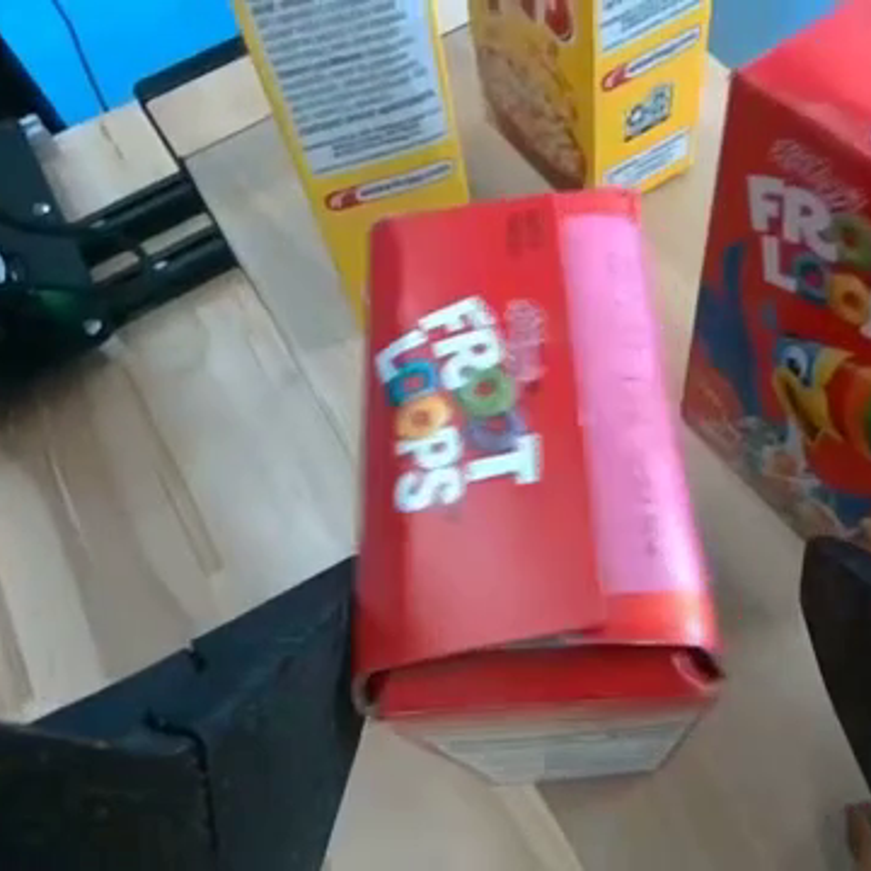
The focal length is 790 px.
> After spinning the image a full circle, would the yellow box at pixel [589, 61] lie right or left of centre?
right
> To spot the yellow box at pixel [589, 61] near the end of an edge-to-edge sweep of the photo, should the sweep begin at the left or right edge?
left
